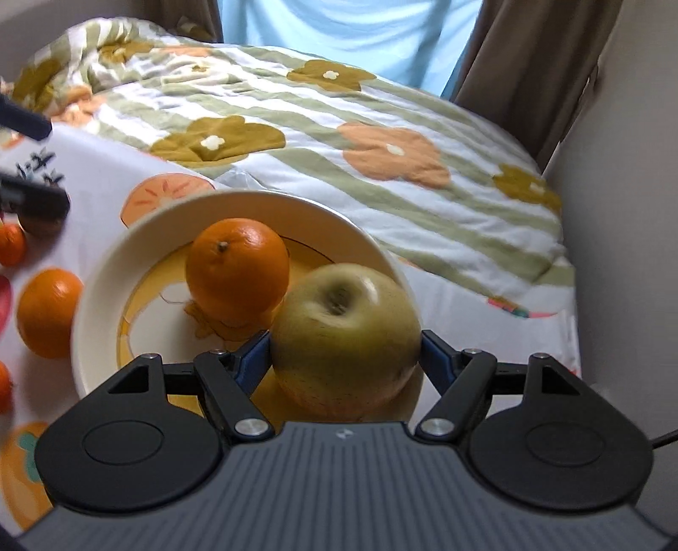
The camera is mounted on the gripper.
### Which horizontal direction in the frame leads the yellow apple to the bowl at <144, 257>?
left

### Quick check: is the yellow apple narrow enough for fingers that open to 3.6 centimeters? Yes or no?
no

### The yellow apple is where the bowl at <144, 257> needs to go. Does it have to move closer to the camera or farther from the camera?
closer

